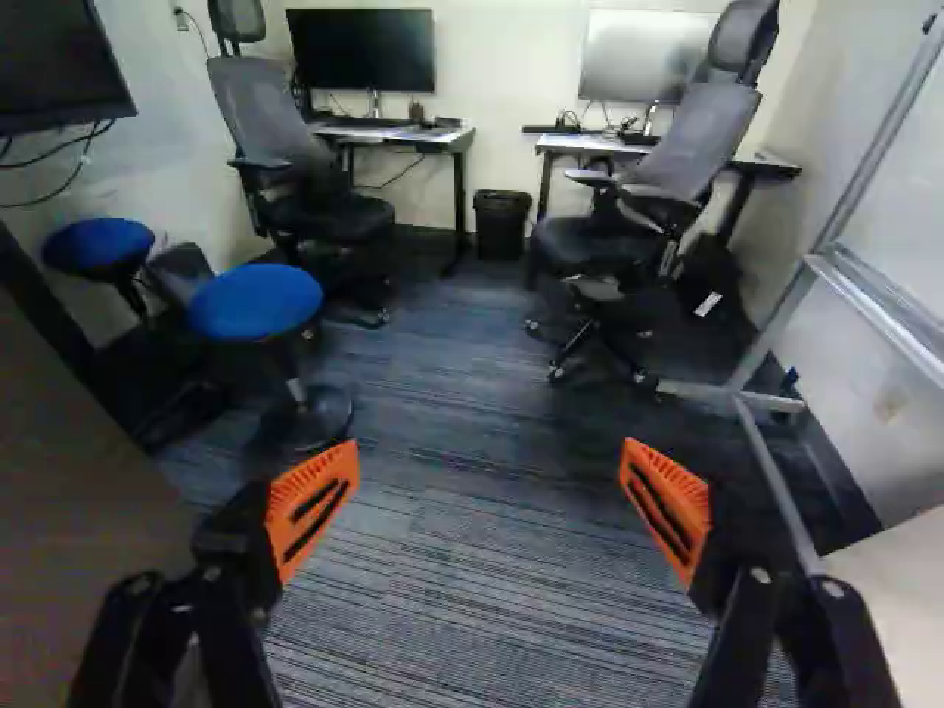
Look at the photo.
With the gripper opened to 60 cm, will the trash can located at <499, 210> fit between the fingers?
yes
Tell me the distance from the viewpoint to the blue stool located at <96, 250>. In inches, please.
45.0 in
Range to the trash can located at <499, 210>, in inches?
89.6 in
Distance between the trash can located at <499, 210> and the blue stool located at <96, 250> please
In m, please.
1.905 m
